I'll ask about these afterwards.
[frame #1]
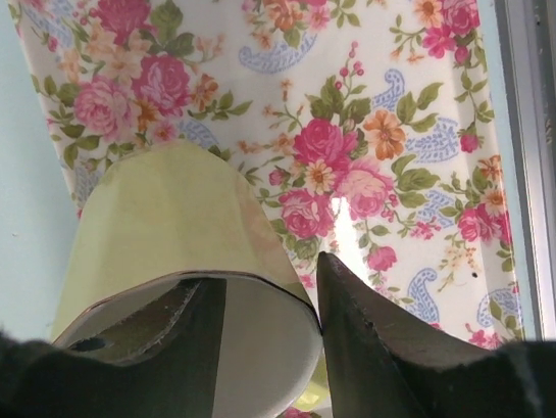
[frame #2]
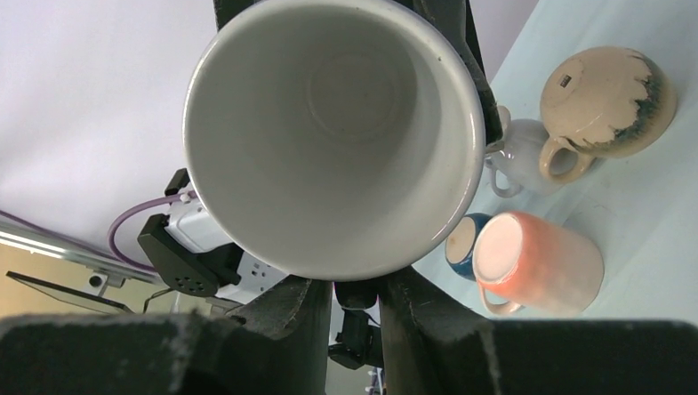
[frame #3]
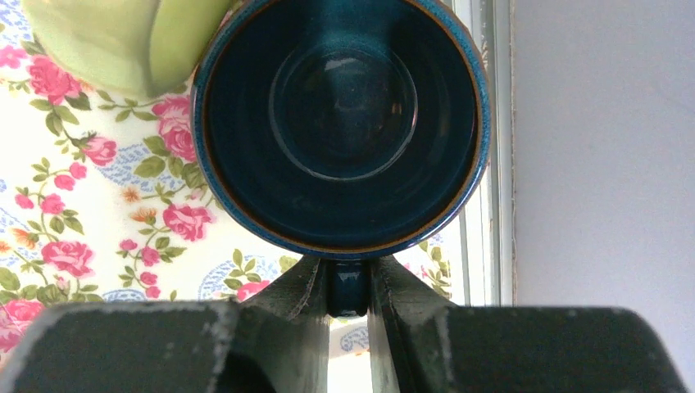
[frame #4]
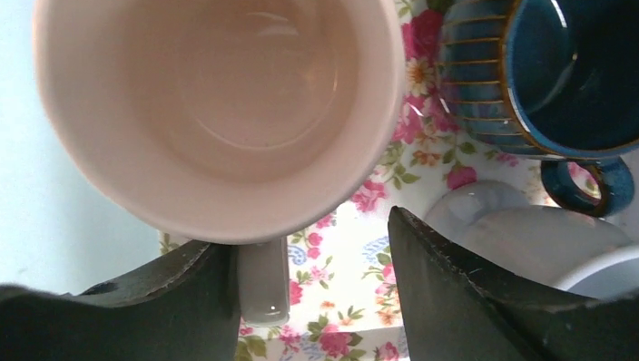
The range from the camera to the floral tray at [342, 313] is 21 cm.
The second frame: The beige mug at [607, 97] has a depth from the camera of 32 cm.
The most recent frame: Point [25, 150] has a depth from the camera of 18 cm.
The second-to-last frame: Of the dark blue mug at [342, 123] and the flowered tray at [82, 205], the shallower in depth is the dark blue mug.
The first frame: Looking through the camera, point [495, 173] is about 22 cm away.
